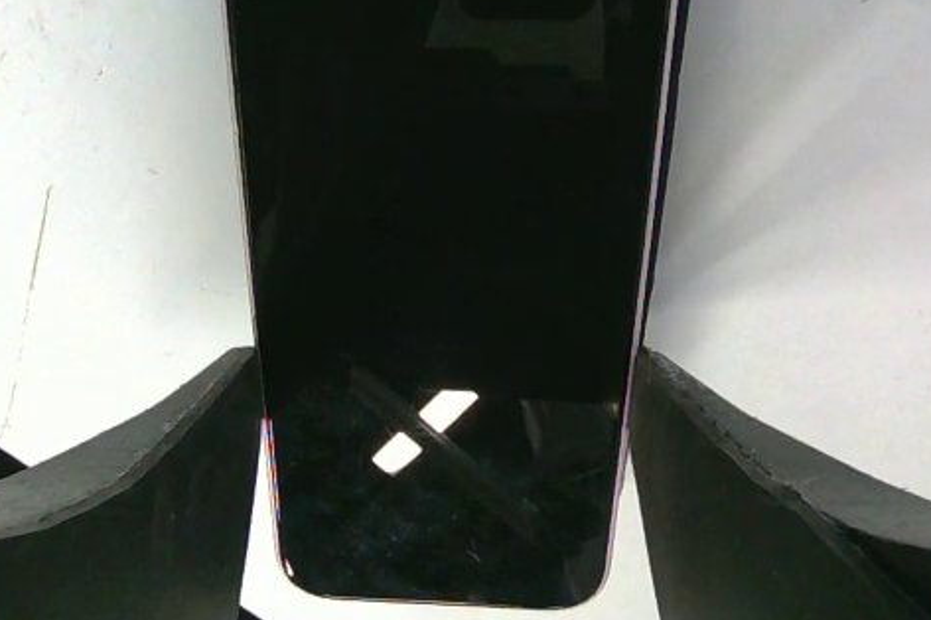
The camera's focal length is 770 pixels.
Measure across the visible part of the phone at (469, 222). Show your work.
Actual size ≈ 7.0 cm
Opposite edges: (250, 220), (656, 225)
Apparent size = √((656 − 250)² + (225 − 220)²) = 406 px
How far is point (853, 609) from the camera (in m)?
0.061
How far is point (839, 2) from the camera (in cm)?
13.3
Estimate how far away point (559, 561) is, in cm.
16.1
